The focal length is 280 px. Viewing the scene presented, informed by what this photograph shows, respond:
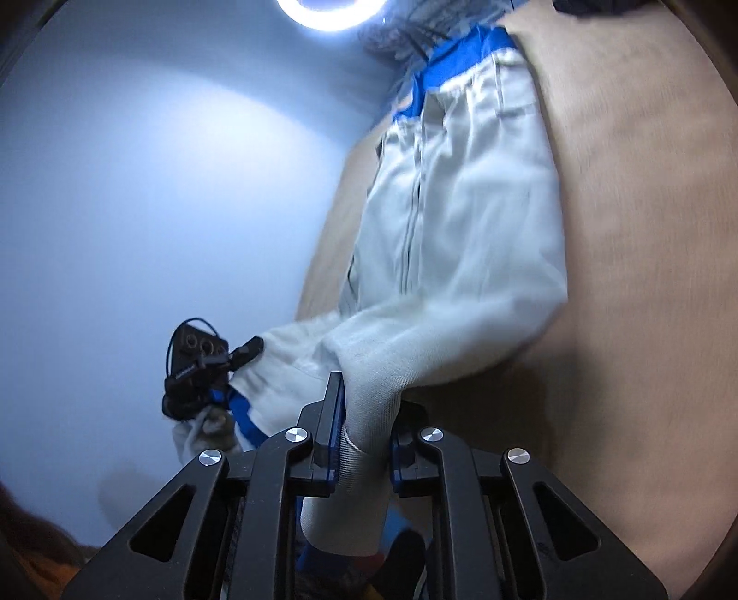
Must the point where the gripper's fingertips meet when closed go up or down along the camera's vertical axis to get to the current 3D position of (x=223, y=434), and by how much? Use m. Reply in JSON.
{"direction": "down", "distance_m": 0.101}

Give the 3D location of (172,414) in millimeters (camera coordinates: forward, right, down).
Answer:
(267, -222, 124)

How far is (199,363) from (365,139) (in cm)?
69.2

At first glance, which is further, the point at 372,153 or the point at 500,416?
the point at 372,153

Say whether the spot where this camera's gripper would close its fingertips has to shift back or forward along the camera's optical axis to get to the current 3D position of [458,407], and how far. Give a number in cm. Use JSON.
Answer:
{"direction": "forward", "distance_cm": 4.7}

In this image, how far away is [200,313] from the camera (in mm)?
519

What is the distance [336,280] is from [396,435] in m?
0.411

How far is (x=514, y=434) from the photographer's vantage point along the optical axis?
0.135 metres

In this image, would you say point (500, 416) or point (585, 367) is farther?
point (500, 416)

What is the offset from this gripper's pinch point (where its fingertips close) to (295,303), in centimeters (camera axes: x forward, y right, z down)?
(50.4, -14.6, -5.0)

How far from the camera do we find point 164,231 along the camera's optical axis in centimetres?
48.2

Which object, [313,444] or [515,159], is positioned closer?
[313,444]

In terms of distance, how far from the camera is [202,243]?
530 mm

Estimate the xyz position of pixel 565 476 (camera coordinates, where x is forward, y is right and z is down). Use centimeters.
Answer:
(9.6, 10.2, 8.3)

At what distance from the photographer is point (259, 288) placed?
592 mm

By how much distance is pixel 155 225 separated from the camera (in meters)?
0.471

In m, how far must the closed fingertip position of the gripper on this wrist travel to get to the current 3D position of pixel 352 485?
0.051

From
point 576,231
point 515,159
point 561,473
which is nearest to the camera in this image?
point 561,473

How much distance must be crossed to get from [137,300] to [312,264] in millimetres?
400

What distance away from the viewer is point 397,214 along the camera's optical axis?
1.048 ft

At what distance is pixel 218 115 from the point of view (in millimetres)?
550

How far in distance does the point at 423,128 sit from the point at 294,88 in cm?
64.6

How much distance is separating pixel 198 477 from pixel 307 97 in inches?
37.69

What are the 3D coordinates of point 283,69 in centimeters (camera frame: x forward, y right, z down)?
(65.6, -24.8, -77.8)

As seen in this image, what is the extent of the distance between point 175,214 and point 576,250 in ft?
2.177

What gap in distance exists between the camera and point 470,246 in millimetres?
198

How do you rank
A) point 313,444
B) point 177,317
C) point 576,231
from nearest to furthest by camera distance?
point 313,444
point 576,231
point 177,317
